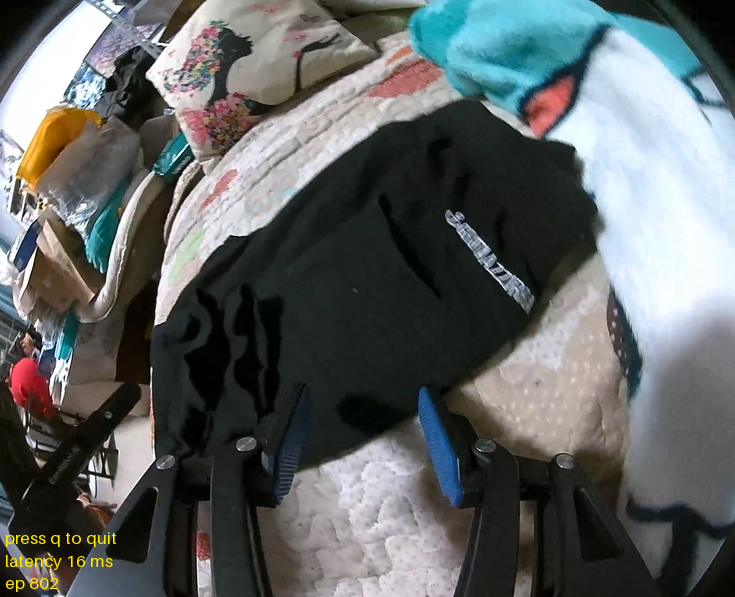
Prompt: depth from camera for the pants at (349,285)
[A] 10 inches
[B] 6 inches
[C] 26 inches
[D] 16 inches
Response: B

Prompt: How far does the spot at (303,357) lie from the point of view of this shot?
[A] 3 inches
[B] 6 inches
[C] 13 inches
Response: B

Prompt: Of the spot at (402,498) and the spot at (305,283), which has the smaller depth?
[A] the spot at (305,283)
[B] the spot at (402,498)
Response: B

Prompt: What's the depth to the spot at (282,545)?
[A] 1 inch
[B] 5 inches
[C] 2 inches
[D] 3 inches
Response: B

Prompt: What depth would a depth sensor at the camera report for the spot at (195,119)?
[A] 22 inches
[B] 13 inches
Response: B

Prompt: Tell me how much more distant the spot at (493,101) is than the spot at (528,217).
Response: 2 inches

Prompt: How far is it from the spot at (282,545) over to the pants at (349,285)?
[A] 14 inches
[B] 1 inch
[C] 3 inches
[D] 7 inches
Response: D

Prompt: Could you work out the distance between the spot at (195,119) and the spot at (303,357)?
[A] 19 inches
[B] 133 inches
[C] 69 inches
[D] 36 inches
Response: A

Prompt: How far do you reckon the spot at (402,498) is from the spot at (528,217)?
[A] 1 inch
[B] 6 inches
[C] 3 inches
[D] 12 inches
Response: B

